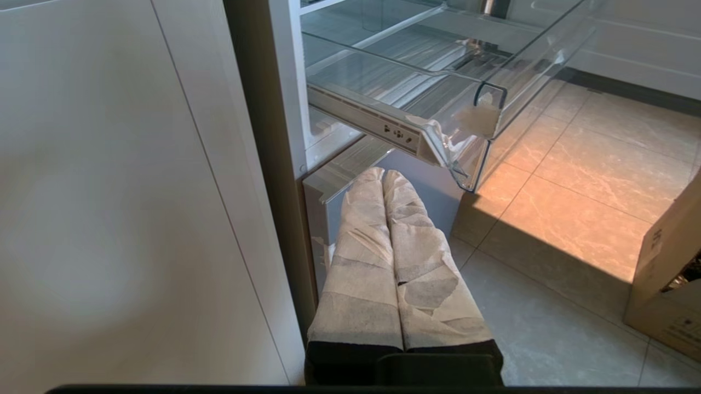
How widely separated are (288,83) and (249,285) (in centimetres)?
33.7

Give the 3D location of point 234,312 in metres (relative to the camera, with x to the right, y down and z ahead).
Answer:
(-0.193, 0.186, 0.589)

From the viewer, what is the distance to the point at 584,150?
1882 millimetres

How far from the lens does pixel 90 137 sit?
0.983ft

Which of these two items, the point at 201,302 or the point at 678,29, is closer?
the point at 201,302

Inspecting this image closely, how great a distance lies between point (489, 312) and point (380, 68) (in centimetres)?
97.2

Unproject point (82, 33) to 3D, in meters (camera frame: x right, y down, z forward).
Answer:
(-0.200, -0.124, 0.264)

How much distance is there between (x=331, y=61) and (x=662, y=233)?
1407 millimetres

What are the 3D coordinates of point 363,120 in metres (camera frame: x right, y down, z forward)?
(0.017, -0.108, 0.480)

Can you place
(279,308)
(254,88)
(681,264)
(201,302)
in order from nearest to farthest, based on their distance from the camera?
(254,88) → (201,302) → (279,308) → (681,264)

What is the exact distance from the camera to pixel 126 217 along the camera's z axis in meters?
0.36

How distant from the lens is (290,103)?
1.465 feet

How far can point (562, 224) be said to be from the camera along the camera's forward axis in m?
1.51

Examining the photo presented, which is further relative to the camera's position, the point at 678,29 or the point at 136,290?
the point at 678,29

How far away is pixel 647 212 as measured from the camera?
155.8 cm

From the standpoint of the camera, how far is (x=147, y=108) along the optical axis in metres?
0.33

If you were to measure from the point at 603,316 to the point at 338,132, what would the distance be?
4.022ft

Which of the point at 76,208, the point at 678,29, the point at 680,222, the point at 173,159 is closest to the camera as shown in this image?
the point at 76,208

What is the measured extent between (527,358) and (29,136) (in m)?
1.30

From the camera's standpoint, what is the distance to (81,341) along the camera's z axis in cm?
38.3

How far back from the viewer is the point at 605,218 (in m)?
1.54

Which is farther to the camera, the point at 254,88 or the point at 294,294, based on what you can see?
the point at 294,294

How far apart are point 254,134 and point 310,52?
0.14 m
